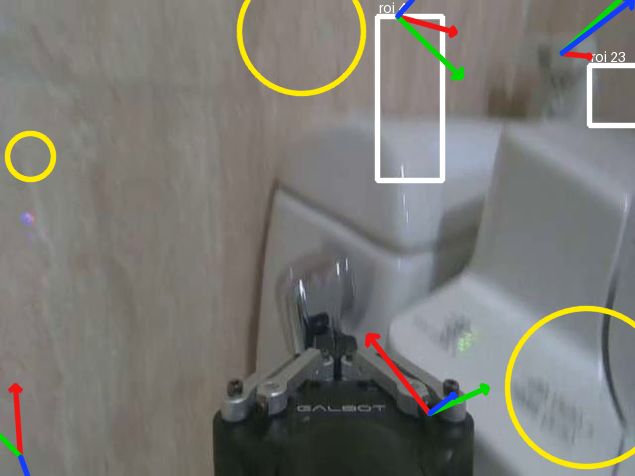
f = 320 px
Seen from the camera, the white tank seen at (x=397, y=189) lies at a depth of 22.3 centimetres.
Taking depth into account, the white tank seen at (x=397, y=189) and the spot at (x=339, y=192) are 5.2 centimetres apart.
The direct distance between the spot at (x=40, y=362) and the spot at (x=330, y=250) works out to 23.2 centimetres.
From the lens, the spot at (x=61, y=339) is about 25.1 centimetres away.
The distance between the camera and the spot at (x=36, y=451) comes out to 25.5 centimetres.
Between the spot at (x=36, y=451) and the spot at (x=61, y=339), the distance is 7.0 centimetres.
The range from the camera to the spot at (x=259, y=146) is 33.3 centimetres.
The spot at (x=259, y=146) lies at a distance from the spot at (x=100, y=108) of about 13.7 centimetres.
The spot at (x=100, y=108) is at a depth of 24.1 centimetres.
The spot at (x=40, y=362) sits 24.5 centimetres from the camera.
